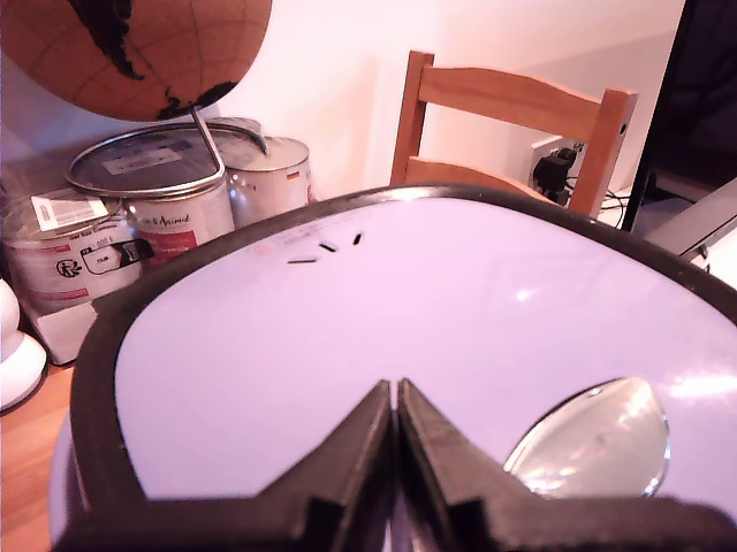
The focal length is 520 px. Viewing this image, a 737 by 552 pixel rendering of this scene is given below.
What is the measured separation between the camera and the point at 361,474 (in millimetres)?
87

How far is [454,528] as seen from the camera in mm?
70

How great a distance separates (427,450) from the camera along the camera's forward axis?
0.093 meters

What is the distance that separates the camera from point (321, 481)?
0.275 ft

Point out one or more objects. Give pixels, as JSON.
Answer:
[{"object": "lid", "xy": [461, 298]}, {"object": "chair", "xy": [513, 104]}]

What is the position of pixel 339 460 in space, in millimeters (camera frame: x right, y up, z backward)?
(-6, -32, -90)

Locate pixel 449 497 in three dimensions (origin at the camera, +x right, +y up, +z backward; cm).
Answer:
(1.1, -3.3, -7.7)

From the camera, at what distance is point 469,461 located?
3.50 inches

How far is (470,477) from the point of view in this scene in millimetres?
84

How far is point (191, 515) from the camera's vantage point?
2.22 inches

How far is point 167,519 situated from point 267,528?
0.011 metres

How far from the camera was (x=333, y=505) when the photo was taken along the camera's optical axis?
0.071 m
